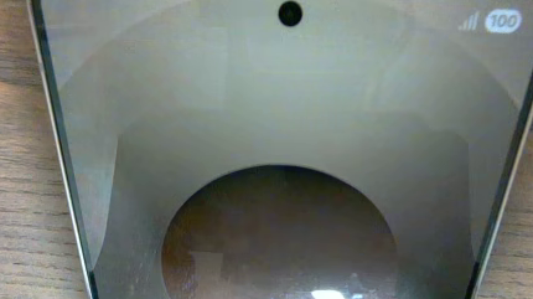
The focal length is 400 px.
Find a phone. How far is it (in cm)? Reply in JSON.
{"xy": [290, 112], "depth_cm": 6.7}
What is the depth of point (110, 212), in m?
0.076
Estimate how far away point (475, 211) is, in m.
0.076
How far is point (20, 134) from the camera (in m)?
0.075
